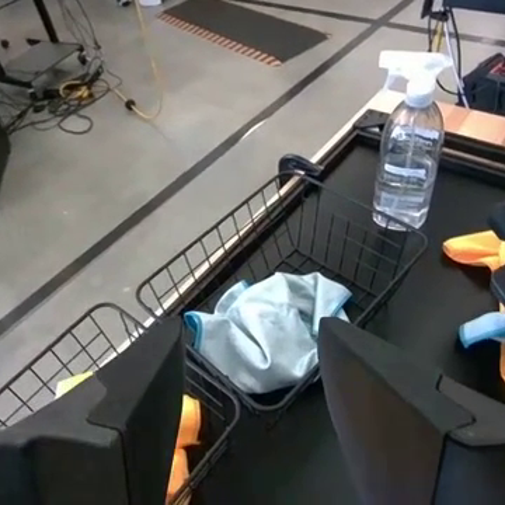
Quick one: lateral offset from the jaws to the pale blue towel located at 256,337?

Right by 4.0 cm

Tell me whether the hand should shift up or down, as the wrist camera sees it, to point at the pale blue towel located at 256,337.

Down

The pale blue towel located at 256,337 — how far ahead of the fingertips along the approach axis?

~37.2 cm

